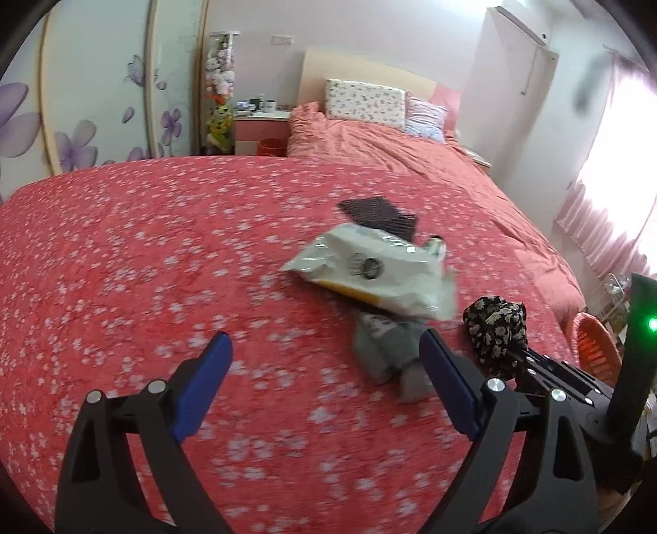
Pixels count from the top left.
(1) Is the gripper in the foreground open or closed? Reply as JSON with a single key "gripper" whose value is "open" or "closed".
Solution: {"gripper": "open"}
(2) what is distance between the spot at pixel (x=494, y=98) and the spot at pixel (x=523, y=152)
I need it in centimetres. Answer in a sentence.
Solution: The distance of the spot at pixel (x=494, y=98) from the spot at pixel (x=523, y=152) is about 75.9 cm.
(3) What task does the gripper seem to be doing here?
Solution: Tidying or sorting items on a bed
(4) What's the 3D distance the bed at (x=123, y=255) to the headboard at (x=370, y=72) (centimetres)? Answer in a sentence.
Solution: The vector from the bed at (x=123, y=255) to the headboard at (x=370, y=72) has a length of 218.3 cm.
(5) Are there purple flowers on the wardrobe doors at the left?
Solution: Yes, there are
